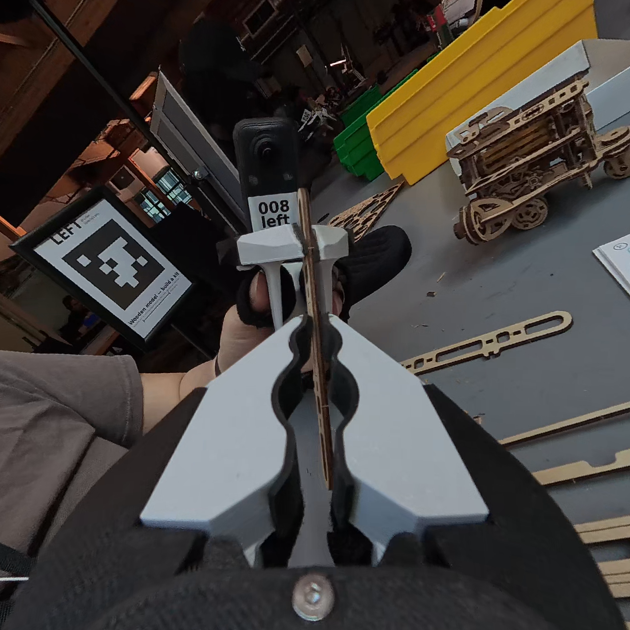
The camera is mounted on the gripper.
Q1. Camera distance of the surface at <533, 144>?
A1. 27.0 cm

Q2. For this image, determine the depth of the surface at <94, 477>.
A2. 30.8 cm

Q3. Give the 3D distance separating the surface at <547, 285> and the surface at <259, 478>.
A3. 23.7 cm

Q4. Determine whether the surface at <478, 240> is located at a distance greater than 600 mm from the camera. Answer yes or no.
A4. no

